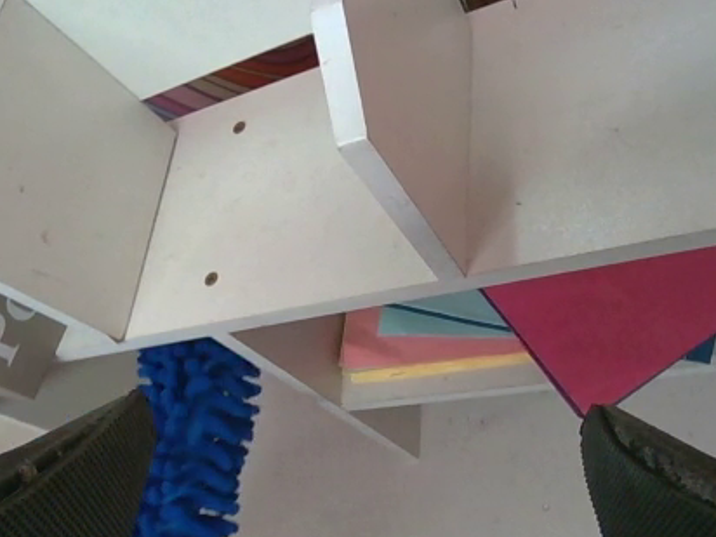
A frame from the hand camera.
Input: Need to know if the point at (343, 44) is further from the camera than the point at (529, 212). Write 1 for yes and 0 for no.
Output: 0
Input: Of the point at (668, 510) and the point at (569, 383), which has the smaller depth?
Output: The point at (668, 510)
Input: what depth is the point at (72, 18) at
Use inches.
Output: 13.8 inches
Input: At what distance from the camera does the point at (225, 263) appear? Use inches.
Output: 13.6 inches
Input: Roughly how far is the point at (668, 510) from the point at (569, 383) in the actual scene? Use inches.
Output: 9.8 inches
